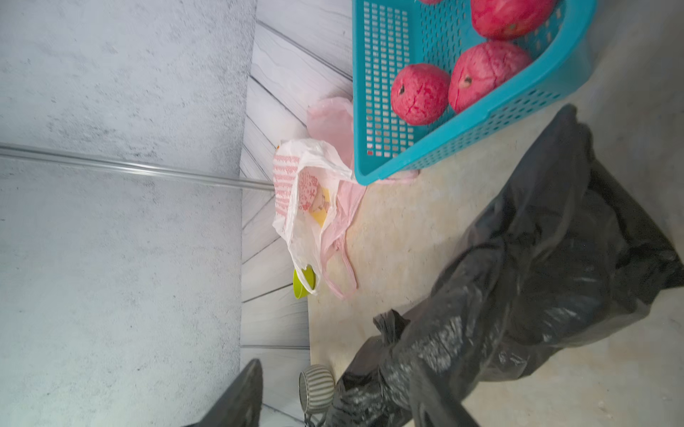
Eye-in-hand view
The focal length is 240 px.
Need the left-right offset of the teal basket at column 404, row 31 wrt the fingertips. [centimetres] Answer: right: 10 centimetres
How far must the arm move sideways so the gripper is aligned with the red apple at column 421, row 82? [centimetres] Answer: right: 10 centimetres
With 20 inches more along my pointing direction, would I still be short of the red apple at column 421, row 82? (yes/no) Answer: no
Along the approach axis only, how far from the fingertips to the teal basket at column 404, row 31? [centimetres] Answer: ~40 centimetres
